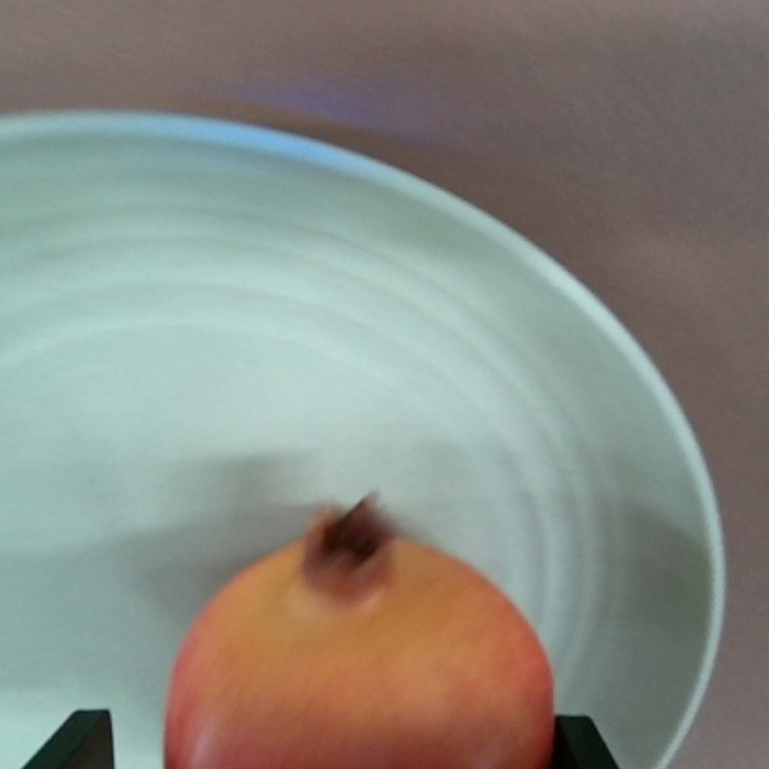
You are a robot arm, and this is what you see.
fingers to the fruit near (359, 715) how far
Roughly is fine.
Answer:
4 cm
